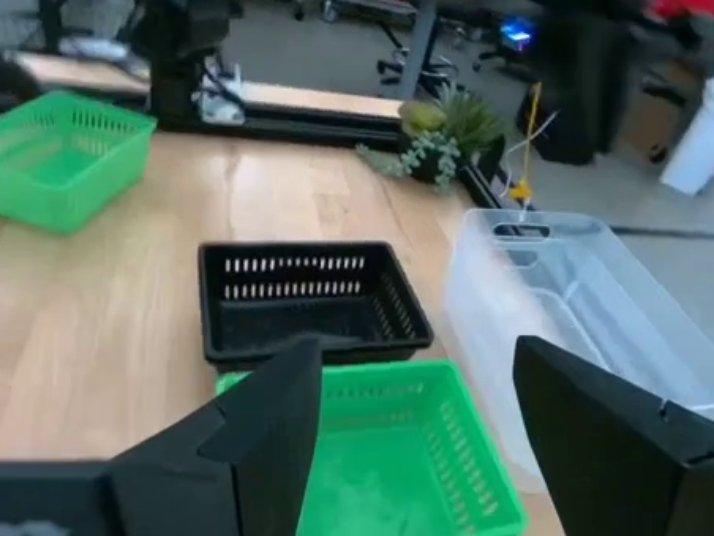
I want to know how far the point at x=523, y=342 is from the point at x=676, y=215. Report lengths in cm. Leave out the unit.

309.0

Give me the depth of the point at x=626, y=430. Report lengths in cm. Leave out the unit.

6.7

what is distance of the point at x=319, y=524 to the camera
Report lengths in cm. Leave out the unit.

29.6

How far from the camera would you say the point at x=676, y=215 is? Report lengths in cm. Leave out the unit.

268.1

